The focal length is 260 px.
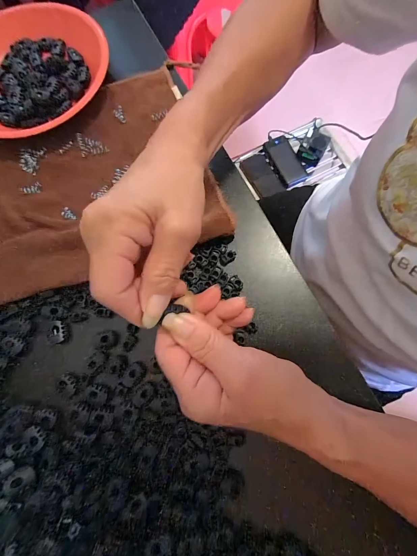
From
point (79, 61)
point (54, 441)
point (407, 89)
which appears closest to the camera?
point (407, 89)

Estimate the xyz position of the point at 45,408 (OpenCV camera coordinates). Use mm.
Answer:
(-144, 115, 231)

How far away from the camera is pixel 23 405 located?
23.2 centimetres

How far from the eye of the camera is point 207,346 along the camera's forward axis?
0.541ft

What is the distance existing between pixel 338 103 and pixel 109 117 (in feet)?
2.485

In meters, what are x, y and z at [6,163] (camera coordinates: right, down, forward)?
(-0.229, -0.131, 0.297)

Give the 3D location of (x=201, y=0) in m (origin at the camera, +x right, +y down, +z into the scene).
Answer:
(-0.021, -0.827, 0.779)

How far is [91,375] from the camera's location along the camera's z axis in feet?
0.790

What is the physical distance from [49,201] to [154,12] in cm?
85.4

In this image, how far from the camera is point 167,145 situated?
6.45 inches

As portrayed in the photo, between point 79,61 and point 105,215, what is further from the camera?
point 79,61

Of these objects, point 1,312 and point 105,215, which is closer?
point 105,215

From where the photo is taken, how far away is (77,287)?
256mm

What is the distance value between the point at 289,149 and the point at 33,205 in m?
0.724

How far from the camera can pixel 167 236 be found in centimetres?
14.9

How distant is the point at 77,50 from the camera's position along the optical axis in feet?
1.066

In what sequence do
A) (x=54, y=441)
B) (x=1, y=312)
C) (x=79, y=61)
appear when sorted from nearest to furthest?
(x=54, y=441) < (x=1, y=312) < (x=79, y=61)

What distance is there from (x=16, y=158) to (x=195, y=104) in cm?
24.4

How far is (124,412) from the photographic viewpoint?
0.231m

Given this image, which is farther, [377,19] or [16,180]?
[16,180]

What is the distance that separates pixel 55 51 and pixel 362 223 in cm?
41.4

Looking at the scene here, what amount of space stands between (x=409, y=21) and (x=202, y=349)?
0.283 meters

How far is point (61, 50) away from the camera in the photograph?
12.80 inches
